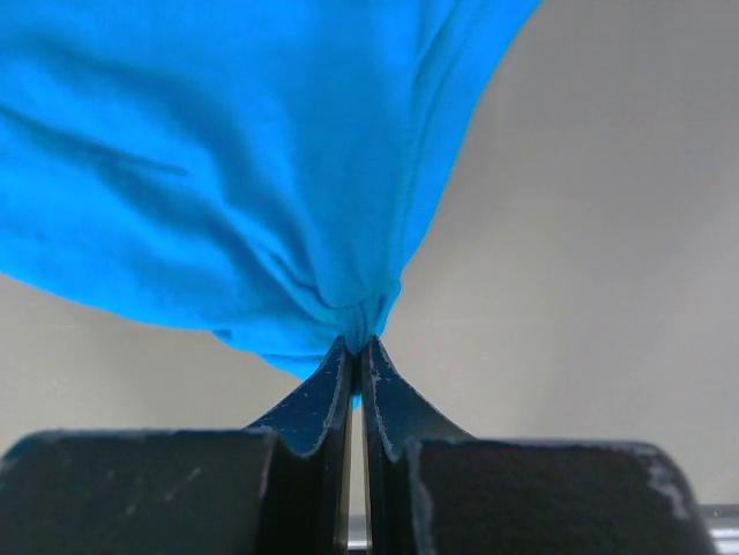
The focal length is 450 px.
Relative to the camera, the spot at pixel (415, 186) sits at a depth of fifteen centimetres.
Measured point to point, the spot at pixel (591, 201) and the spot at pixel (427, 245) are six centimetres apart.
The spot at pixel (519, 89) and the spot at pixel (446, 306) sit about nine centimetres from each other.
